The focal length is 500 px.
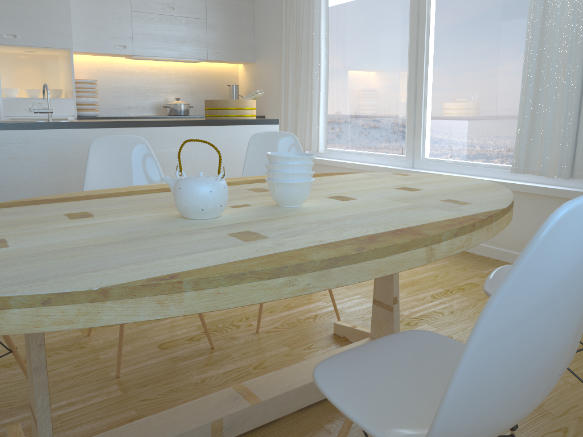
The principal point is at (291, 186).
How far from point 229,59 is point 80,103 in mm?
1636

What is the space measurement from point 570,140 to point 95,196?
2.56 metres

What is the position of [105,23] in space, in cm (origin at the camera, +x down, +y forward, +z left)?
(-155, 477, 176)

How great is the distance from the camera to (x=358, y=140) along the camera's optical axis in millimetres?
4611

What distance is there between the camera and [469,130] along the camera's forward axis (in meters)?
3.65

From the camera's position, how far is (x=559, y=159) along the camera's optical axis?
2903mm

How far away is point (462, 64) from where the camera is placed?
366 centimetres

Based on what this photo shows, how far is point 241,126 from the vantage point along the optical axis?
3.48 metres

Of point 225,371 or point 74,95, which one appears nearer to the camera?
point 225,371

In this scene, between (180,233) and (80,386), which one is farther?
(80,386)

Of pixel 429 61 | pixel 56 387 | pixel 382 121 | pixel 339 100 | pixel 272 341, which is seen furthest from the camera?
pixel 339 100

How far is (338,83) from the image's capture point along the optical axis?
477 cm

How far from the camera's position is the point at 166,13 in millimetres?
5101

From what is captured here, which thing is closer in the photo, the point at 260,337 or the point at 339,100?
the point at 260,337

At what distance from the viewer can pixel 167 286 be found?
0.86 metres

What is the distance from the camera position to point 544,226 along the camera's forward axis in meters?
0.66

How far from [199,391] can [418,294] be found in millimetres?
1427

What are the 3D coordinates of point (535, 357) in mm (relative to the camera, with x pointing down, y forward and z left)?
(260, 769, -372)

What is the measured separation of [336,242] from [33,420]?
899 millimetres

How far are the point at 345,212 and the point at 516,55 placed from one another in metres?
2.49

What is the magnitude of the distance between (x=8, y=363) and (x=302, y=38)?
3.77 meters

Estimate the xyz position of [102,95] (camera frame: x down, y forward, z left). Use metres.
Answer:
(-0.95, 5.21, 1.96)

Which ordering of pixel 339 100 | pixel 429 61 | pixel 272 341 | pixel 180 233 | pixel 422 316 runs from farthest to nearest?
pixel 339 100, pixel 429 61, pixel 422 316, pixel 272 341, pixel 180 233
